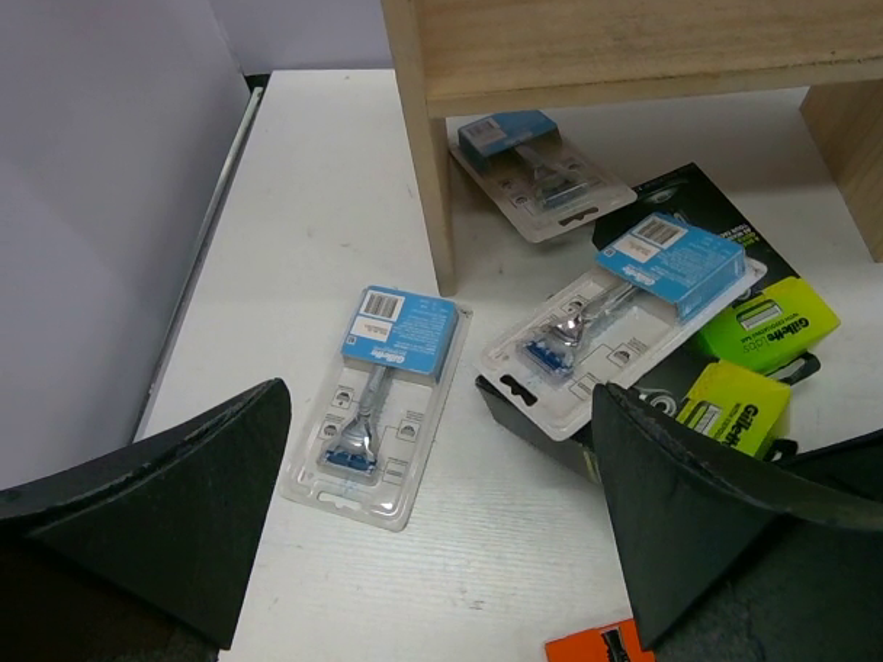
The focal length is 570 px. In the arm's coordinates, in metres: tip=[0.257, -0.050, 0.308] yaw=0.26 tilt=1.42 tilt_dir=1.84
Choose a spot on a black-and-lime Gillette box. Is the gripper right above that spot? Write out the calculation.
Black-and-lime Gillette box: at (779, 318)
Where the gripper would land: (484, 561)
Offset right in the image ≈ 0.222 m
Offset up in the image ≈ 0.162 m
Image right, in the arm's axes = (cos(yaw), sin(yaw)) = (cos(0.26), sin(0.26)) = (0.966, 0.257)
Image up, in the arm's axes = (-sin(yaw), cos(yaw)) = (-0.257, 0.966)
Move = offset right × image right + offset up × image up = 0.222 × (0.966, 0.257) + 0.162 × (-0.257, 0.966) = (0.173, 0.214) m
Target = tip + move = (0.257, -0.050) + (0.173, 0.214) = (0.430, 0.164) m
Length of the move = √(0.173² + 0.214²) = 0.275 m
Lined up (within 0.02 m)? 0.275 ≥ 0.02, so no
